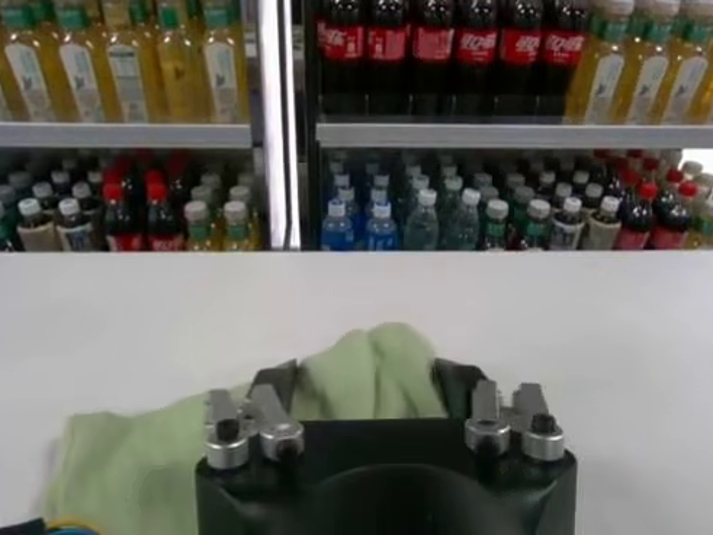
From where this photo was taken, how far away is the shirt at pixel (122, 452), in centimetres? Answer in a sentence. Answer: From the viewpoint of this photo, the shirt at pixel (122, 452) is 19.0 centimetres away.
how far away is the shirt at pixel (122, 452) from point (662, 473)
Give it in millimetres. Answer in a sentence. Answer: The vector from point (662, 473) to the shirt at pixel (122, 452) has a length of 216 millimetres.
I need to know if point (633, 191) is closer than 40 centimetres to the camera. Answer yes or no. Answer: no
